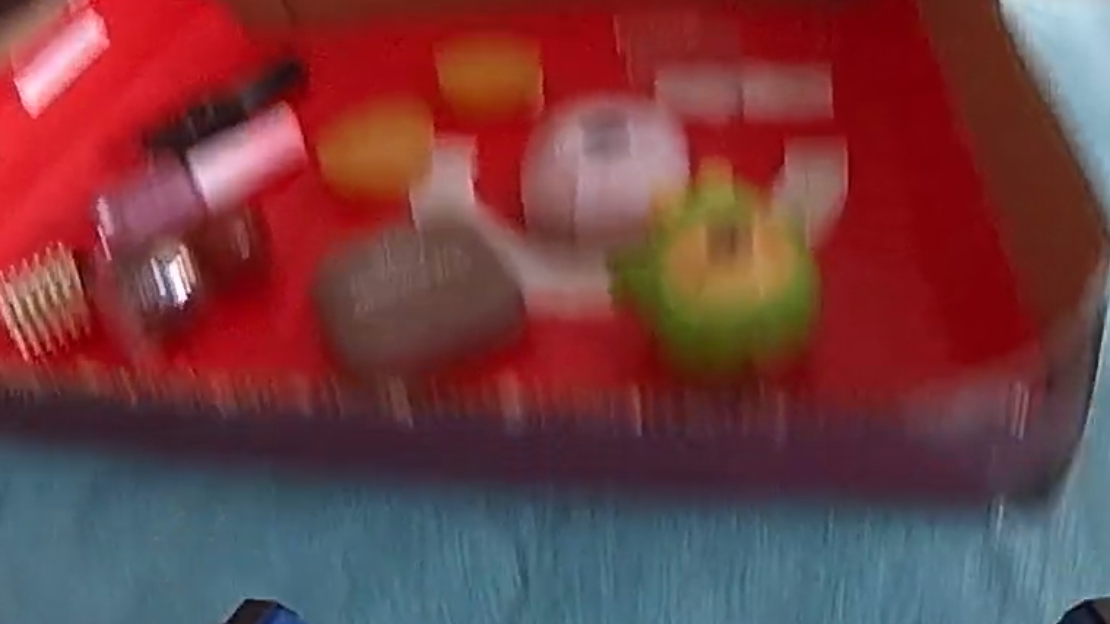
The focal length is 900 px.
The green toy seen at (719, 282) lies at roughly 18.2 centimetres from the camera.
The green toy seen at (719, 282) measures 4.2 centimetres across.
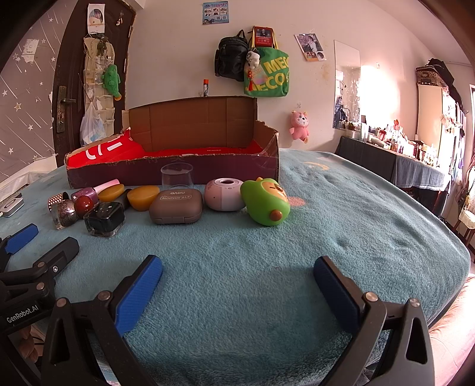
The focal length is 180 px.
The box seen at (210, 125) lies at roughly 42.6 centimetres from the camera.
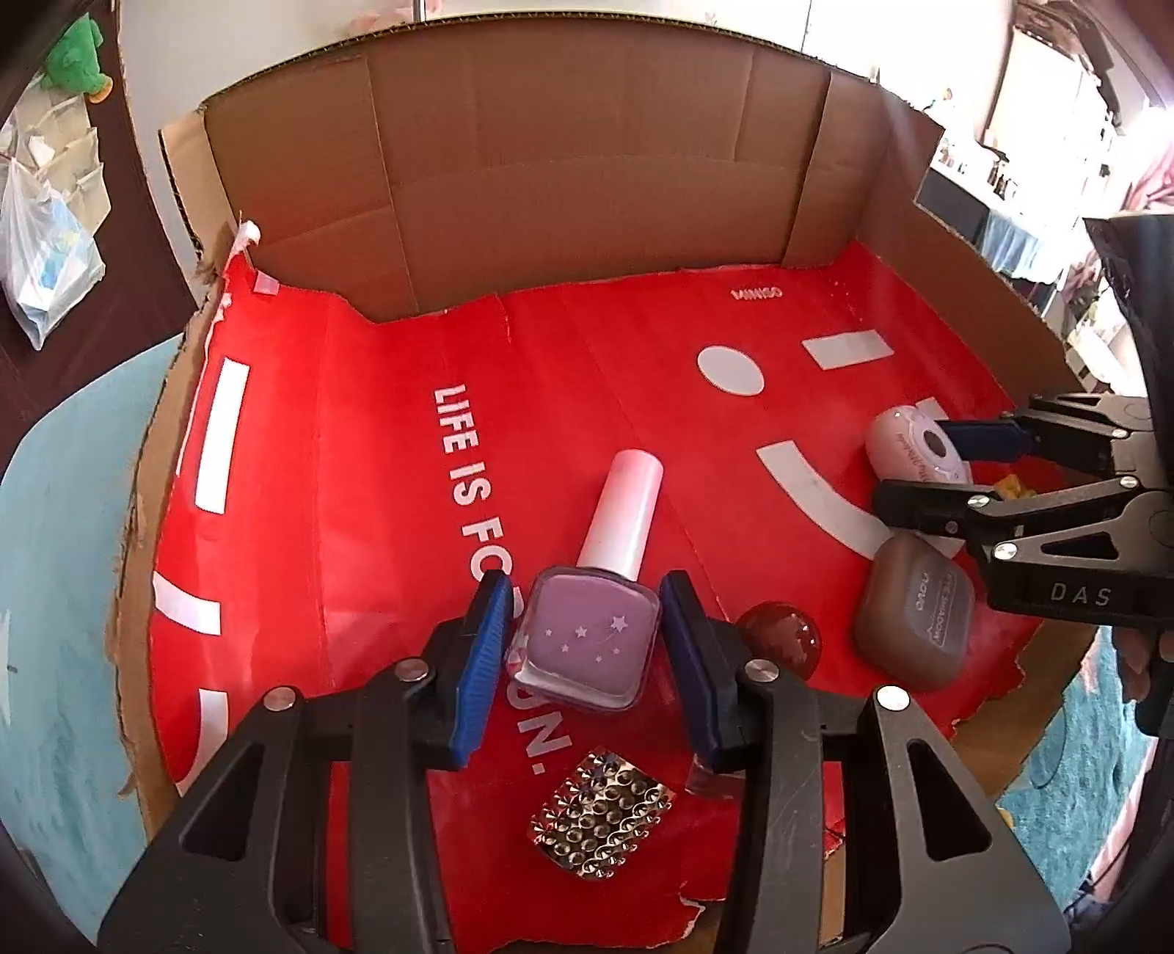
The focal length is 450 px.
The square purple nail polish bottle seen at (580, 647) lies at roughly 10.2 centimetres from the camera.
